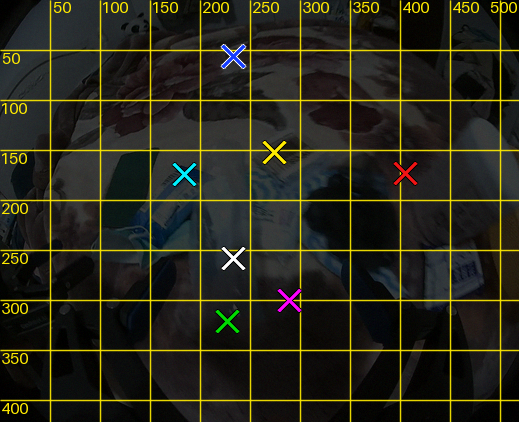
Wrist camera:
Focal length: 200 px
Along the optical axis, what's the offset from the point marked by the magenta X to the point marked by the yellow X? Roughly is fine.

about 7 cm

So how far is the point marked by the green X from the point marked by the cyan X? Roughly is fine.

about 18 cm

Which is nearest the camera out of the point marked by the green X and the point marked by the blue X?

the point marked by the green X

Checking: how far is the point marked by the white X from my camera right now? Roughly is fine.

about 18 cm

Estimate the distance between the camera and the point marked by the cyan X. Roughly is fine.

about 25 cm

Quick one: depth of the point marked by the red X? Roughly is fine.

about 21 cm

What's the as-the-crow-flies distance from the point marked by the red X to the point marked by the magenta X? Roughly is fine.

about 22 cm

